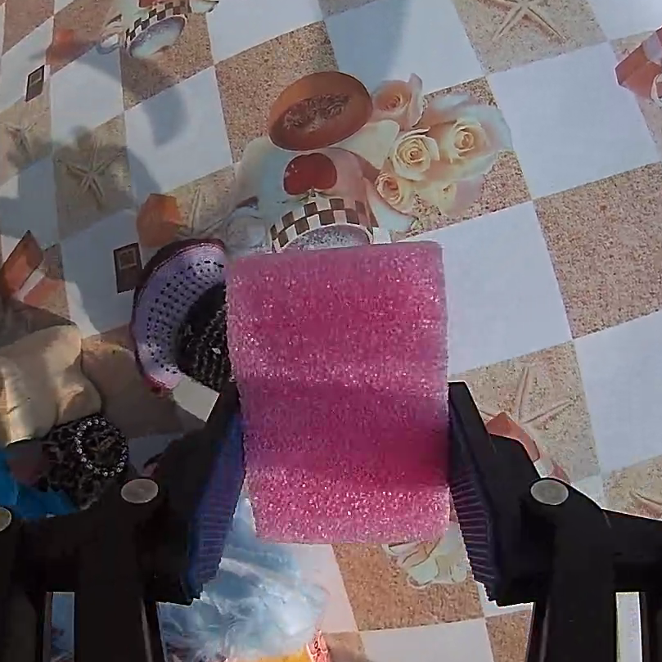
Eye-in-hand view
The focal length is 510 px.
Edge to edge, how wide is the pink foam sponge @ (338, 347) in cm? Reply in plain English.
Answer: 4.4 centimetres
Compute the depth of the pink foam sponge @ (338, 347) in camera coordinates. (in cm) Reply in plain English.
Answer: Looks like 10.5 centimetres.
